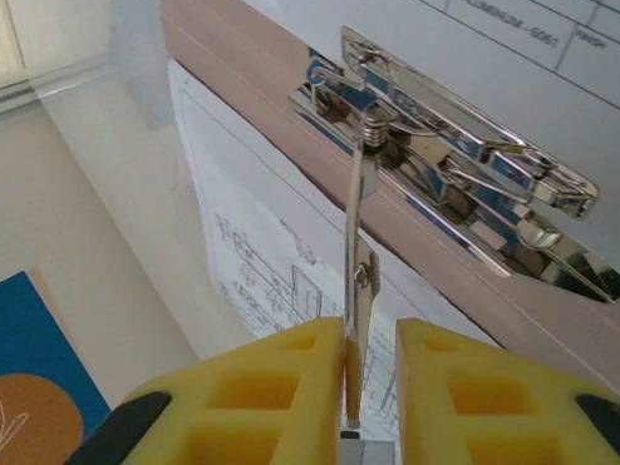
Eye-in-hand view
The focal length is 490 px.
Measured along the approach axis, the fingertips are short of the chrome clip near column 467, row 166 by 3.2 centimetres.
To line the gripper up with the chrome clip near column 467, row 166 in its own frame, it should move 2.2 centimetres to the right and 2.1 centimetres up.
